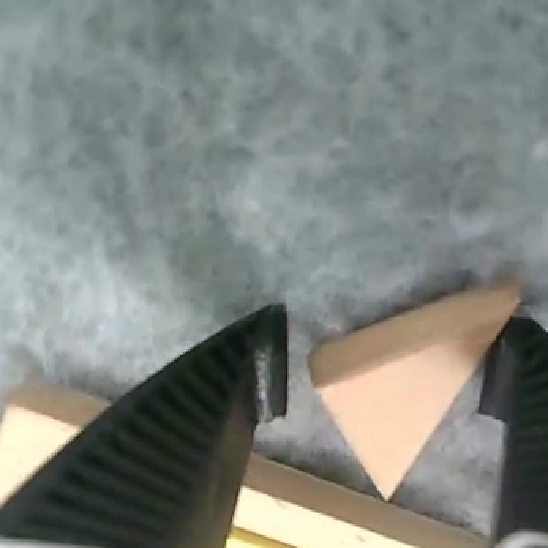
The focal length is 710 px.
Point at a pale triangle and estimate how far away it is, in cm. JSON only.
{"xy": [400, 381], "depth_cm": 11.1}
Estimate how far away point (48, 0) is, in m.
0.096
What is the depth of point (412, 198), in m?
0.106
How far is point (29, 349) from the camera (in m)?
0.121
